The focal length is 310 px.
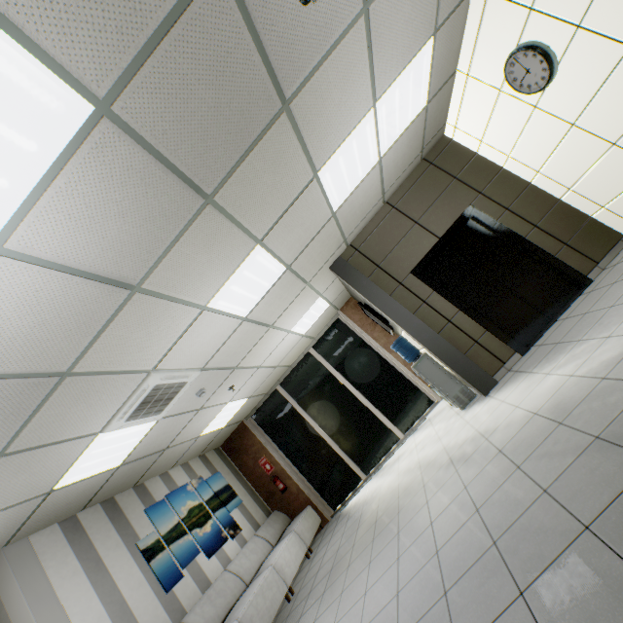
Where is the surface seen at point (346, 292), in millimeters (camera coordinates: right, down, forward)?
(854, -469, 7695)

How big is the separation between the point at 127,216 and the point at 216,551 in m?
6.45

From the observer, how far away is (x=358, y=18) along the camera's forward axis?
2559 millimetres

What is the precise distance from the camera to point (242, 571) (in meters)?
5.70

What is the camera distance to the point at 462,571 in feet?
7.23

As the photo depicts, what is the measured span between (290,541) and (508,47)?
855 centimetres

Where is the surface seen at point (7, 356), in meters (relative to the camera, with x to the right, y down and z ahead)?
(-2.19, 0.33, 2.24)

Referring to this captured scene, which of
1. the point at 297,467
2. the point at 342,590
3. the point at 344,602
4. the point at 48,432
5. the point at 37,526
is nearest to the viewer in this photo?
the point at 48,432

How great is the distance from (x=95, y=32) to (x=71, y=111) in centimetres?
38

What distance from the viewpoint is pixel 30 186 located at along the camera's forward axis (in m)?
1.69

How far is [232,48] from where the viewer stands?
198 cm

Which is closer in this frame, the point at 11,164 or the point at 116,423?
the point at 11,164

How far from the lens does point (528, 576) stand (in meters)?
1.73

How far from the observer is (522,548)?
191cm

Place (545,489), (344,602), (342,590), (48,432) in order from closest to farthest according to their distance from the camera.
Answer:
1. (545,489)
2. (48,432)
3. (344,602)
4. (342,590)

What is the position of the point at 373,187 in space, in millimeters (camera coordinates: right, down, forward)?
(964, -1936, 4859)

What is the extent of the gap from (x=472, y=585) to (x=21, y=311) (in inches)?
138

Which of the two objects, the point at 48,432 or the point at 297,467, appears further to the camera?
the point at 297,467

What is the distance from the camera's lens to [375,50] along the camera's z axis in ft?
9.58

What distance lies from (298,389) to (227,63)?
24.5 ft

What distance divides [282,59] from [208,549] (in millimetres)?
7461

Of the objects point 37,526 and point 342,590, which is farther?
point 37,526

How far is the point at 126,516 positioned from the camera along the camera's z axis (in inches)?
209
